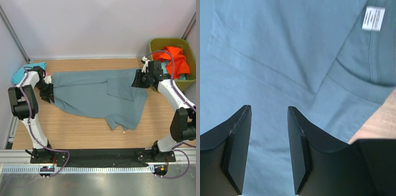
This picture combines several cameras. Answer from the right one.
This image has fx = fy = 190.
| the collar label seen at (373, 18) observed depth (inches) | 9 |
